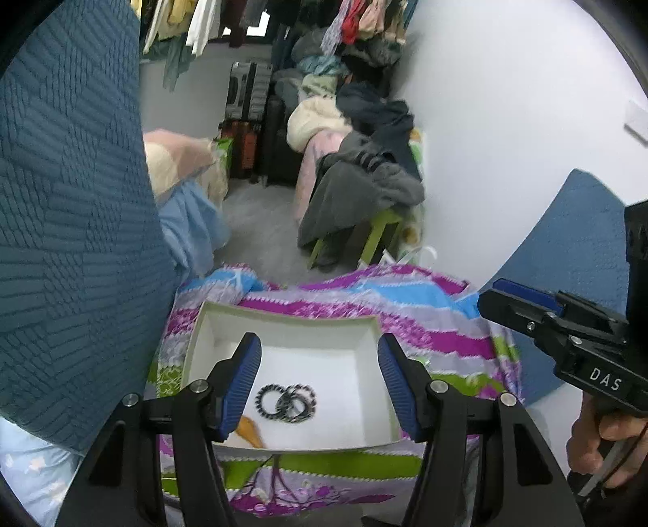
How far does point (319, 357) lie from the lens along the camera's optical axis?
0.396 meters

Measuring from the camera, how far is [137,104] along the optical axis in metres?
0.194

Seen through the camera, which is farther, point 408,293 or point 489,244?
point 489,244

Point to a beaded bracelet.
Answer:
(302, 401)

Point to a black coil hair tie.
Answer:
[268, 399]

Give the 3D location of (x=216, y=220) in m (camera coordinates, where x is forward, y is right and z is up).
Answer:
(0.606, -0.267, 0.134)

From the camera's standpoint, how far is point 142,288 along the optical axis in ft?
0.945

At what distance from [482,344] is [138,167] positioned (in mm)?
762

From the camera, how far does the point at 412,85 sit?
102.9cm

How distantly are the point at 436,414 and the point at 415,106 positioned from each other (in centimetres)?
140.7

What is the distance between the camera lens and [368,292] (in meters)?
0.509

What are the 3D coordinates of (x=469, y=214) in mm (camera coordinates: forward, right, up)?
(728, 520, 199)

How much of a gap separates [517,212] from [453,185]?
1.100 feet

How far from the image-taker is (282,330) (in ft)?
1.126

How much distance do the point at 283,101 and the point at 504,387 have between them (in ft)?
5.438

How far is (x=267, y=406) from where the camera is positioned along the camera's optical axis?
32.0cm

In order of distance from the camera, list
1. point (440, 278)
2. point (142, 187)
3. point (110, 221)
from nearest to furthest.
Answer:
point (110, 221) → point (142, 187) → point (440, 278)

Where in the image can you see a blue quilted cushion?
[69, 211]

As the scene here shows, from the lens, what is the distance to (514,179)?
1.687 feet

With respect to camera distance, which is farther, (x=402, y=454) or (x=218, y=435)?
(x=402, y=454)
